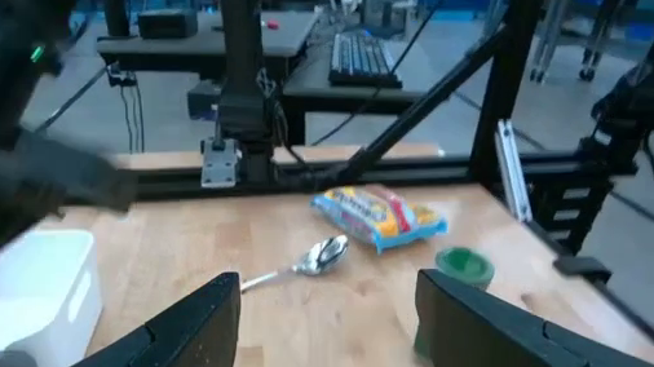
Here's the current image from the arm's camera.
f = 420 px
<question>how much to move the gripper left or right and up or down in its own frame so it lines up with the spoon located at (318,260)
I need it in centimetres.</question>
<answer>right by 2.5cm, then down by 16.1cm</answer>
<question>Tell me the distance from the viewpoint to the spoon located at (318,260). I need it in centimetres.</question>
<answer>47.8cm</answer>
